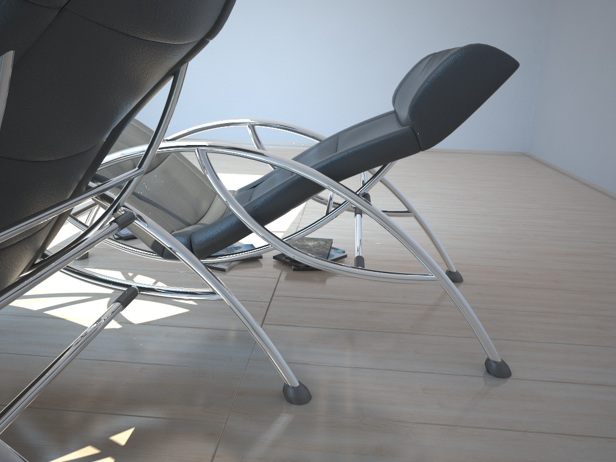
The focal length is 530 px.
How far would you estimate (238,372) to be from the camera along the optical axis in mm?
1593

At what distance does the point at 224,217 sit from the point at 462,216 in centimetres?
219

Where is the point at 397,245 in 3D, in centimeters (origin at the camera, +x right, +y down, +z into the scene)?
(47, 8, 281)

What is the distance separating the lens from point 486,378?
160 cm

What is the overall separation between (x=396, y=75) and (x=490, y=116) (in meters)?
1.17

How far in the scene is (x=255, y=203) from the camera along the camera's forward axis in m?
1.60

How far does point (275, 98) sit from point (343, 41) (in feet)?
3.27

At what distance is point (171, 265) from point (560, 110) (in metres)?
4.39

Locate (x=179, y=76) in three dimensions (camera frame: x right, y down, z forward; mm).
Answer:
(-286, -343, 1187)

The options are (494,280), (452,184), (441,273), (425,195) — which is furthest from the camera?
(452,184)

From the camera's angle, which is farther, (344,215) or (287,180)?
(344,215)

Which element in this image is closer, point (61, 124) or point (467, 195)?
point (61, 124)

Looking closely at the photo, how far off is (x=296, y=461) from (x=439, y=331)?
833 mm

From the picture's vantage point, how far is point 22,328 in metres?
1.82

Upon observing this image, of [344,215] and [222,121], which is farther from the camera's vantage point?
[344,215]

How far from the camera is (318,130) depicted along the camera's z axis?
6.27m

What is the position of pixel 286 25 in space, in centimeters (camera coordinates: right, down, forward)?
(-24, -230, 597)

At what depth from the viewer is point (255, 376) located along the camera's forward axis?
1.57 m

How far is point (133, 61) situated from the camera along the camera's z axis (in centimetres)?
83

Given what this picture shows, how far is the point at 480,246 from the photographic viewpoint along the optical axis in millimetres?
2831

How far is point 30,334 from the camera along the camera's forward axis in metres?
1.78

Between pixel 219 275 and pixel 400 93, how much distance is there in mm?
1072

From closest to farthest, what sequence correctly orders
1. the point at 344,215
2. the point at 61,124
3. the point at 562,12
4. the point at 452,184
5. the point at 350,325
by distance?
the point at 61,124
the point at 350,325
the point at 344,215
the point at 452,184
the point at 562,12
